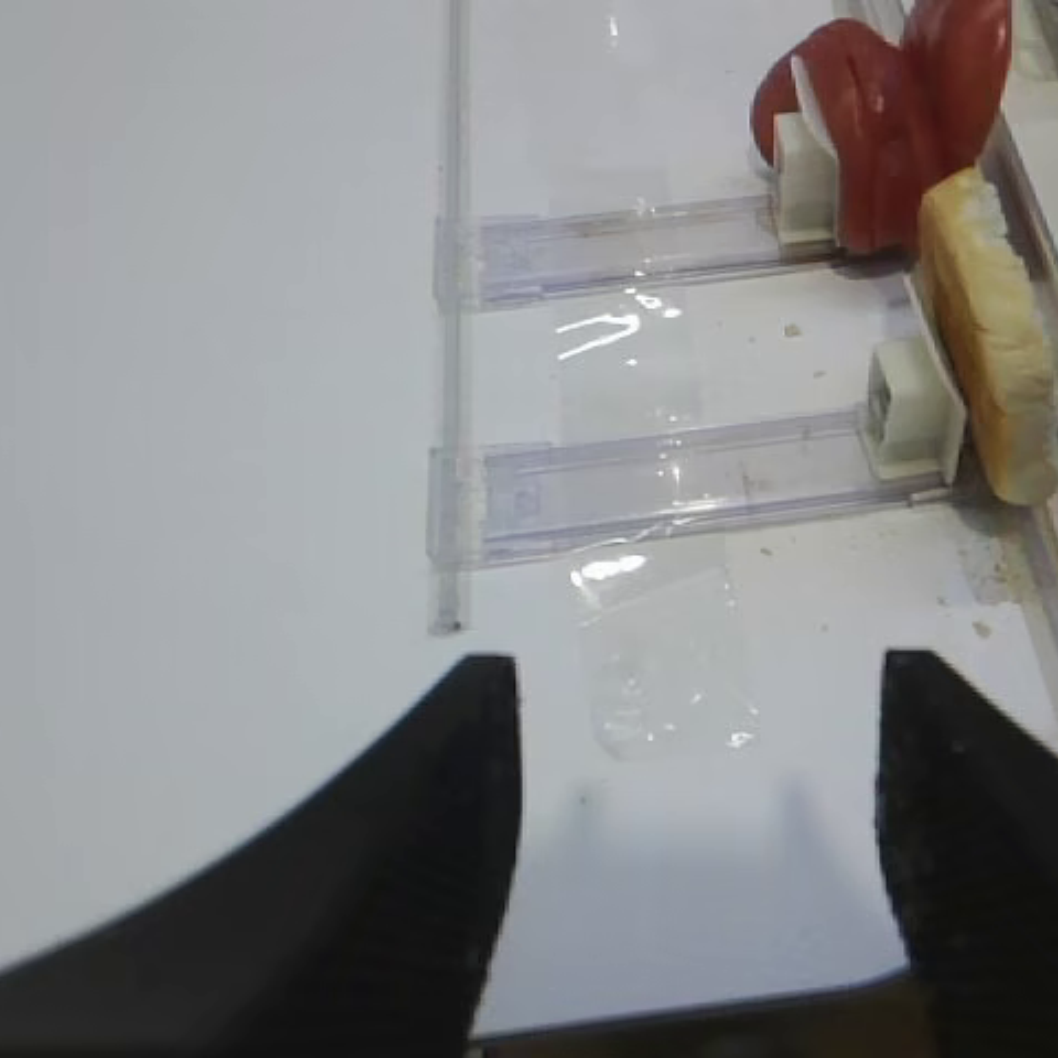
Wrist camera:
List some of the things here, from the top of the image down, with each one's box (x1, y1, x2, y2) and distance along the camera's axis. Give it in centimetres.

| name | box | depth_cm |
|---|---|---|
| red tomato slice | [902, 0, 1012, 174] | 32.2 |
| red tomato slice | [752, 20, 943, 256] | 32.9 |
| white plastic block | [774, 112, 838, 245] | 35.2 |
| bread slice | [919, 168, 1058, 505] | 25.3 |
| white plastic block | [866, 313, 968, 483] | 29.2 |

